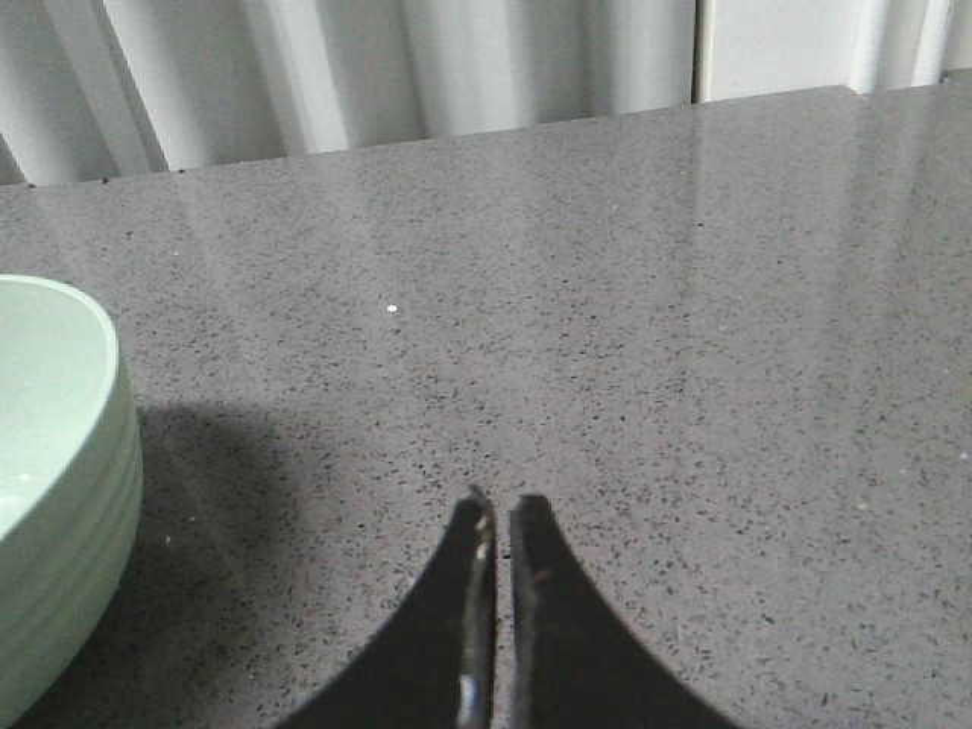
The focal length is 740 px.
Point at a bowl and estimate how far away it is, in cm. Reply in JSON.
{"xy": [53, 503], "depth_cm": 19.1}
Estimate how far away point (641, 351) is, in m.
0.362
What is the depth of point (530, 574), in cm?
8.8
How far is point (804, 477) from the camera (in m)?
0.287
